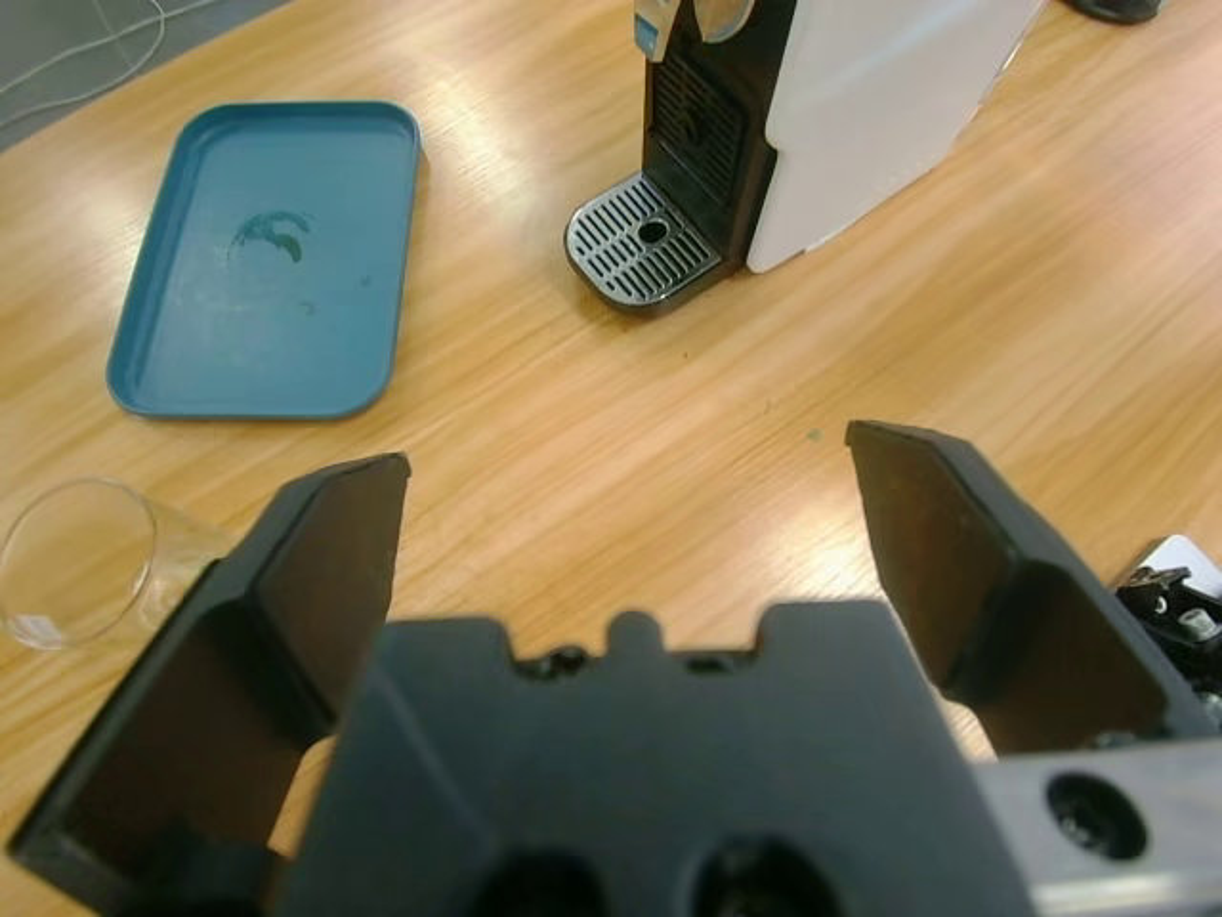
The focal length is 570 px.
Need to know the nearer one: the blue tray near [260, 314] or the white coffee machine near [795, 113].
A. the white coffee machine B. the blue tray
A.
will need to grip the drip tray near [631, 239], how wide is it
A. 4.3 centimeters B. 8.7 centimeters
B.
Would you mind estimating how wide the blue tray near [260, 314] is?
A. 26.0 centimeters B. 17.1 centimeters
B.
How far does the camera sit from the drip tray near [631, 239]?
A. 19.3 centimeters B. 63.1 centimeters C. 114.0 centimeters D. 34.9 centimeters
D.
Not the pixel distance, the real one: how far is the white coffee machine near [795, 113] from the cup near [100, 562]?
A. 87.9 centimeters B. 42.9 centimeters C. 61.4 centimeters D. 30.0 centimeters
B.
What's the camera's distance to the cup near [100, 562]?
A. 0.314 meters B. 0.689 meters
A.
